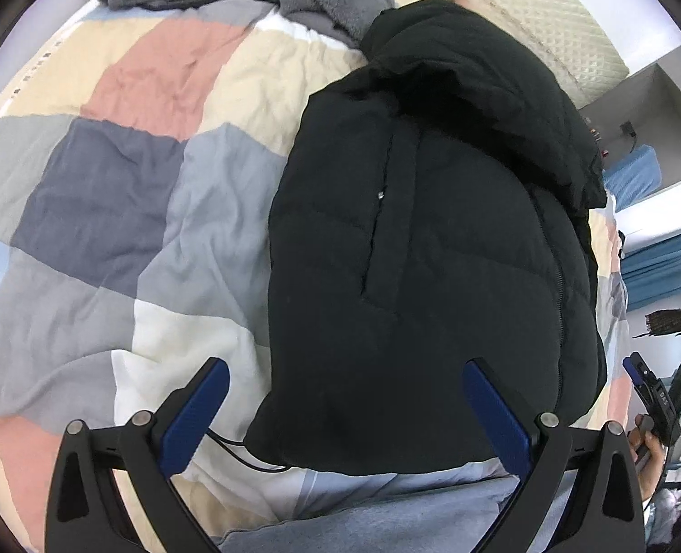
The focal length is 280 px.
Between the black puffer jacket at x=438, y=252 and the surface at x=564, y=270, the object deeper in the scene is the surface at x=564, y=270.
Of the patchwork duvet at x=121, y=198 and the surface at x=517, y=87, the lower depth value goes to the patchwork duvet at x=121, y=198.
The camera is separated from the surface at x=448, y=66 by 18.7 cm.
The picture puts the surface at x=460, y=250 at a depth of 18.5 cm.
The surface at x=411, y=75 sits 20.6 cm from the camera.
